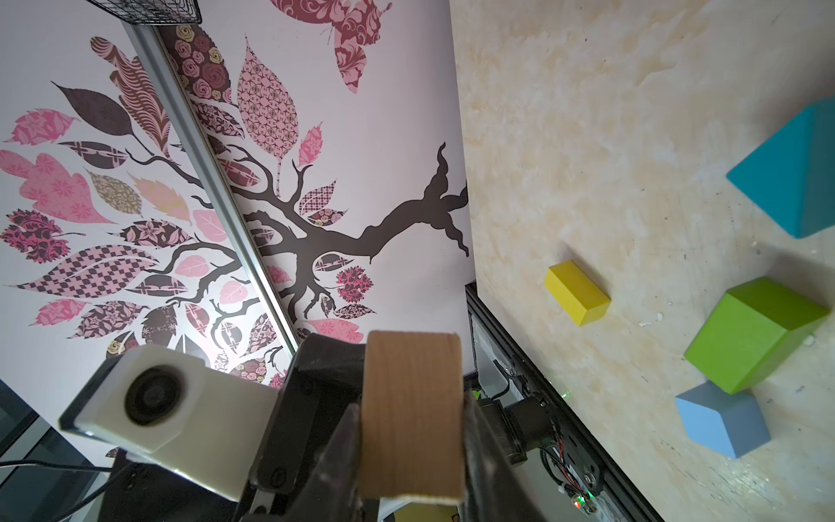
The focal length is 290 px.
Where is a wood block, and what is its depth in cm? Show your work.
Location: (413, 390)
Edges: (361, 415), (462, 419)
Size in the image = sqrt((462 - 361)^2 + (419 - 415)^2) = 101 px
True size: about 2.9 cm
Distance from the camera = focal length * true size / size in the image = 290 * 2.9 / 101 = 8.3 cm
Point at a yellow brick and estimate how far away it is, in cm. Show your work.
Location: (584, 301)
Edges: (561, 306), (589, 278)
Size in the image = sqrt((589 - 561)^2 + (306 - 278)^2) = 40 px
True size: about 4.0 cm
Distance from the camera = focal length * true size / size in the image = 290 * 4.0 / 40 = 29.0 cm
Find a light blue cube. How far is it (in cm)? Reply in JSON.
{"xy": [723, 419], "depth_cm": 19.4}
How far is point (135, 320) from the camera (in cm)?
58.2
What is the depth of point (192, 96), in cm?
47.6
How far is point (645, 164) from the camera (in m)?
0.226
